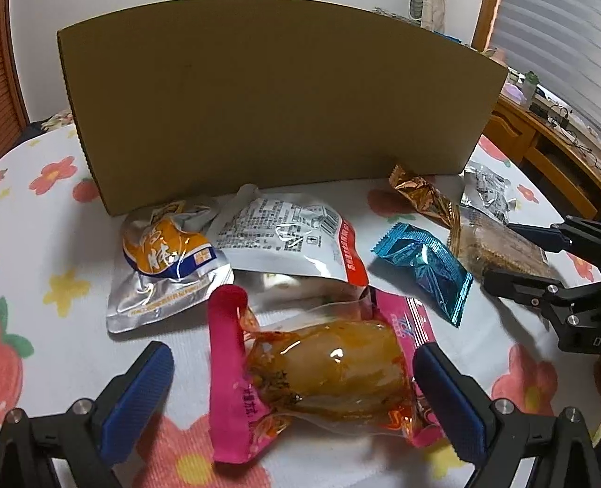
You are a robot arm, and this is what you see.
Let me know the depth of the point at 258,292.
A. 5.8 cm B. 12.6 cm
B. 12.6 cm
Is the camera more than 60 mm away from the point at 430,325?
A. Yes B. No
A. Yes
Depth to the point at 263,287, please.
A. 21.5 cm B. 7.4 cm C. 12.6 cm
C. 12.6 cm
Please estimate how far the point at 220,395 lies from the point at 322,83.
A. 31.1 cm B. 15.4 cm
B. 15.4 cm
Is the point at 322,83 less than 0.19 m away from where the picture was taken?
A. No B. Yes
B. Yes
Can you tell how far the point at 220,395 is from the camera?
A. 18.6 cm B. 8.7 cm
B. 8.7 cm
